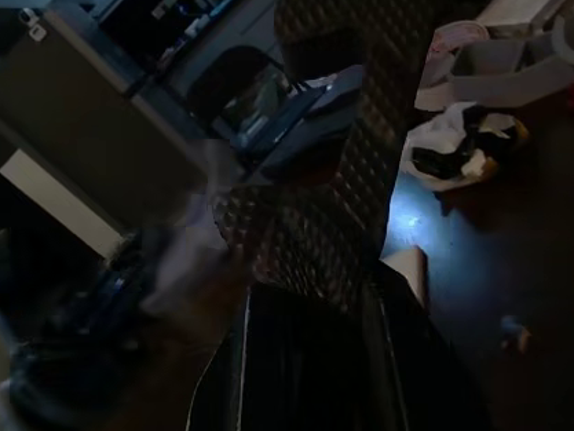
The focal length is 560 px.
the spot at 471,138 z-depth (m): 0.37
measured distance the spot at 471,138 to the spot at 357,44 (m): 0.28
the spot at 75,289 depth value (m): 0.29
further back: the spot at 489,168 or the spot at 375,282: spot at 489,168
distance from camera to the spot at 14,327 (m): 0.27
